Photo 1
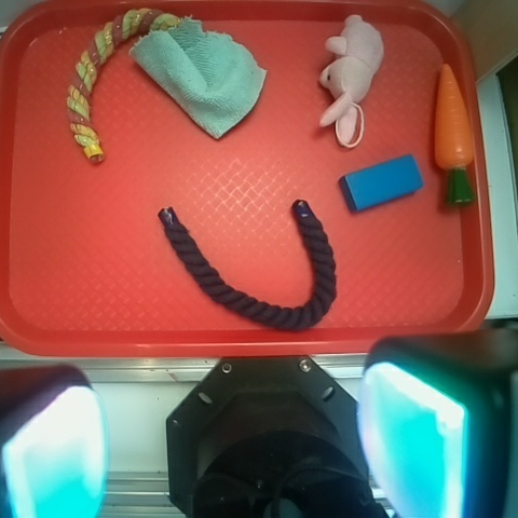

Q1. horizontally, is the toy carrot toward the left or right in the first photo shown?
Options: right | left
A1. right

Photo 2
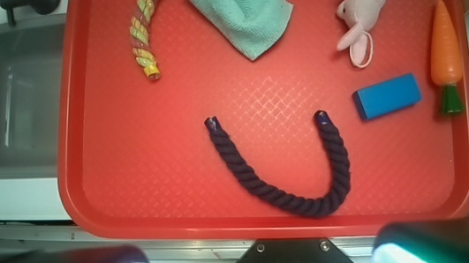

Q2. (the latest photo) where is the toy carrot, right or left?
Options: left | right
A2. right

